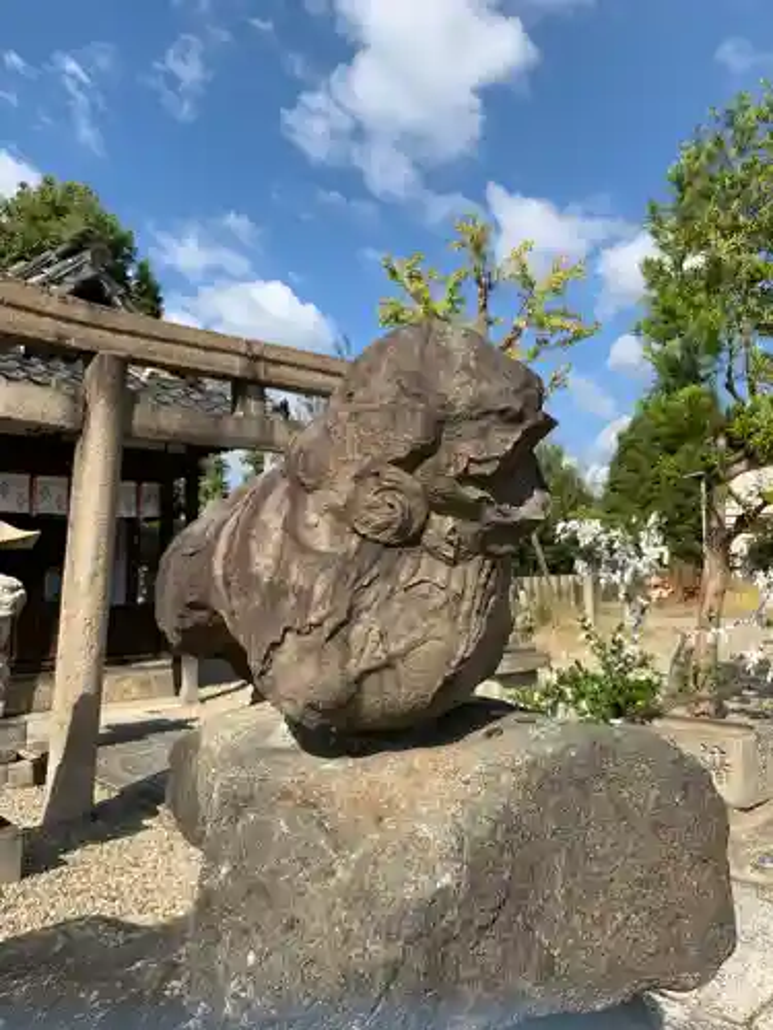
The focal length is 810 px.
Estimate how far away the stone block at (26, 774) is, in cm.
608.6
